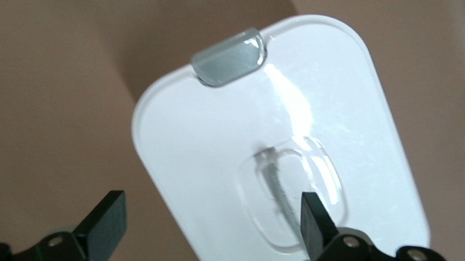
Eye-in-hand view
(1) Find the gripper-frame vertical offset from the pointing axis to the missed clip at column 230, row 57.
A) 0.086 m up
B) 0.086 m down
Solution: A
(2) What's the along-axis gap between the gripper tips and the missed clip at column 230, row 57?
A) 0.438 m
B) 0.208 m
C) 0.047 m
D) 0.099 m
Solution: D
